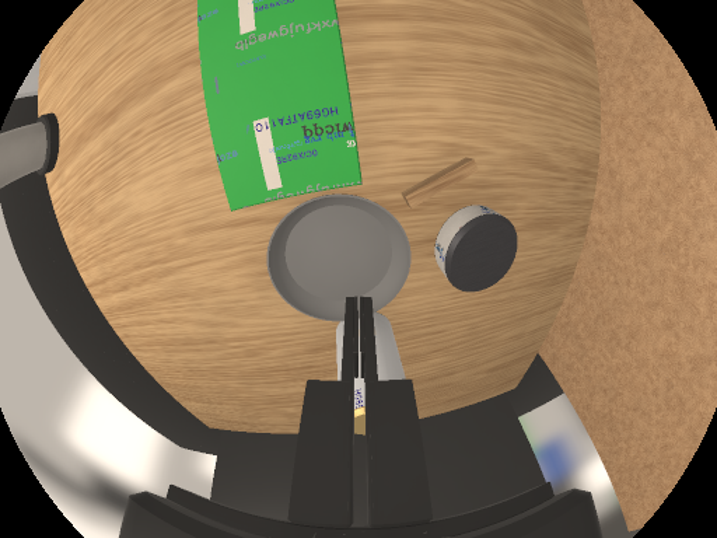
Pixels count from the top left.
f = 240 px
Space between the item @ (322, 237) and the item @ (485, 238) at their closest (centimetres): 3
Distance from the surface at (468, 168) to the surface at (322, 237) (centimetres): 14
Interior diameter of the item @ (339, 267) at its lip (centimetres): 13
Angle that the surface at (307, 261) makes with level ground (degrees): 0
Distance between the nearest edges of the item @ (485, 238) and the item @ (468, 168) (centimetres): 3
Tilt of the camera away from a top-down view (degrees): 31
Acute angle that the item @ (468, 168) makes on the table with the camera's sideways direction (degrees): 31
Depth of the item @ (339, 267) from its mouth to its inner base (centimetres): 2
